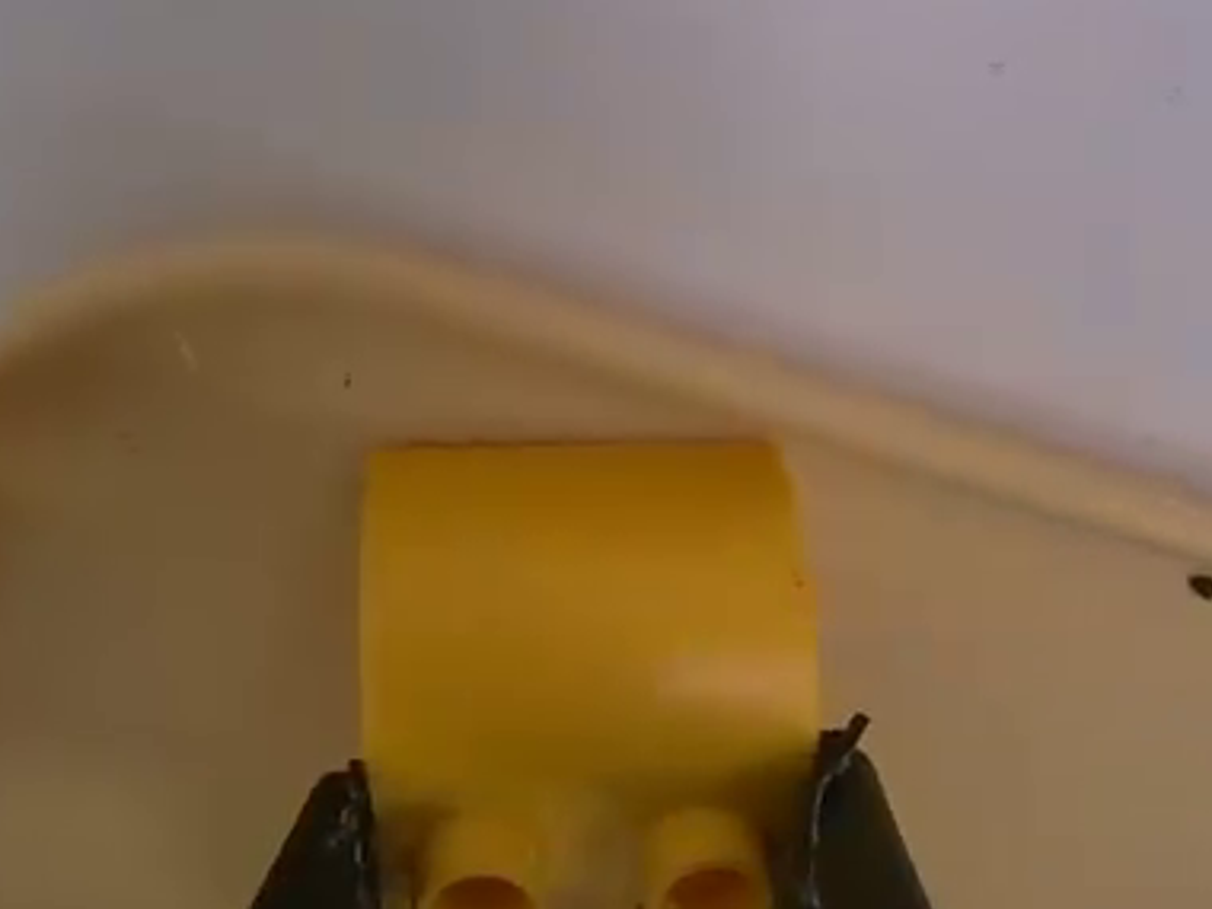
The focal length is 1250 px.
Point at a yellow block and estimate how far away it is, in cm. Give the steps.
Location: (588, 671)
Edges: (375, 780), (808, 763)
Size in the image = √((808 - 375)² + (780 - 763)²) = 433 px
Physical size ≈ 2.8 cm
Depth = focal length · physical size / size in the image = 1250 · 2.8 / 433 = 8.1 cm
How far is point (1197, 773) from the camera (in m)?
0.110
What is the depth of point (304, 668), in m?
0.107
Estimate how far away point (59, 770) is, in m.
0.113
